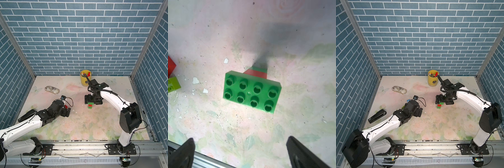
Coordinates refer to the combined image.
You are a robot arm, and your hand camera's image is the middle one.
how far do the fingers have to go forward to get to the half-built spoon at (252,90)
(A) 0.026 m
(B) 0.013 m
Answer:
A
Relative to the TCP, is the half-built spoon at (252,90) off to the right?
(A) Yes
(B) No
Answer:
A
